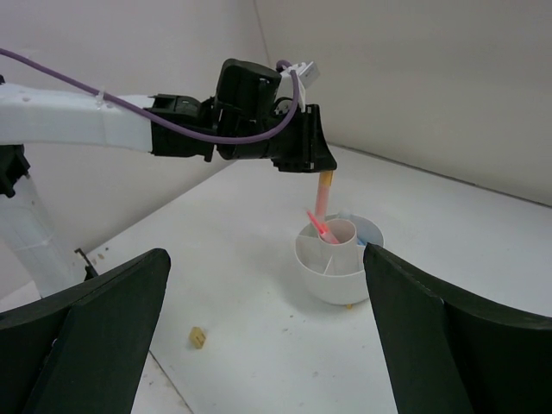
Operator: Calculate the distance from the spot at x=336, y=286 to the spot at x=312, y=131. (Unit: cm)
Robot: 23.6 cm
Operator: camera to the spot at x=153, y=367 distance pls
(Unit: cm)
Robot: 55.5 cm
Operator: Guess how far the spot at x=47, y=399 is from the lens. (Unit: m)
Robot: 0.073 m
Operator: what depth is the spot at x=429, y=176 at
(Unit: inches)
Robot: 31.4 in
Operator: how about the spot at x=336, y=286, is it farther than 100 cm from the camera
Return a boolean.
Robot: false
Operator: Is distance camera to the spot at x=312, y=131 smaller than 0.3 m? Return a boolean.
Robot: false
